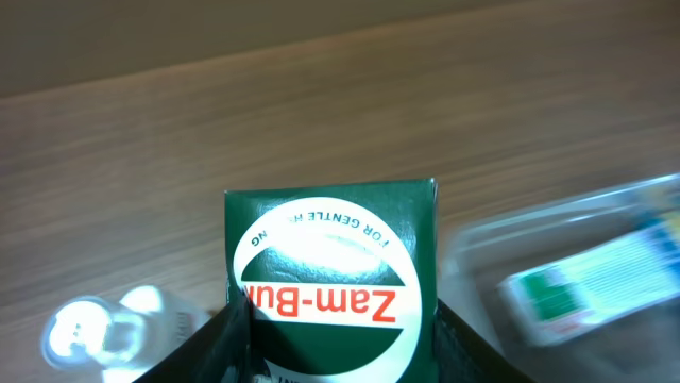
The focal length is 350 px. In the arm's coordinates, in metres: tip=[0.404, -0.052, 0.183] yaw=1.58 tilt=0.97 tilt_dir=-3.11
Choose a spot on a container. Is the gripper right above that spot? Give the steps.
Container: at (627, 351)
Spot straight below the gripper: (337, 314)
Offset right in the picture ≈ 0.216 m
Offset up in the picture ≈ 0.007 m, ignoring height (the point only appears below the landing spot because of the viewpoint)
Picture right, in the arm's axes = (cos(yaw), sin(yaw)) = (cos(1.58), sin(1.58)) = (-0.009, 1.000)
Picture up, in the arm's axes = (-sin(yaw), cos(yaw)) = (-1.000, -0.009)
Move = offset right * picture right + offset up * picture up = 0.216 * (-0.009, 1.000) + 0.007 * (-1.000, -0.009) = (-0.009, 0.216) m
Goal = tip + move = (0.404, -0.052) + (-0.009, 0.216) = (0.395, 0.164) m
Distance to move = sqrt((-0.009)^2 + 0.216^2) = 0.216 m
Lined up (within 0.02 m)? 0.216 >= 0.02, so no
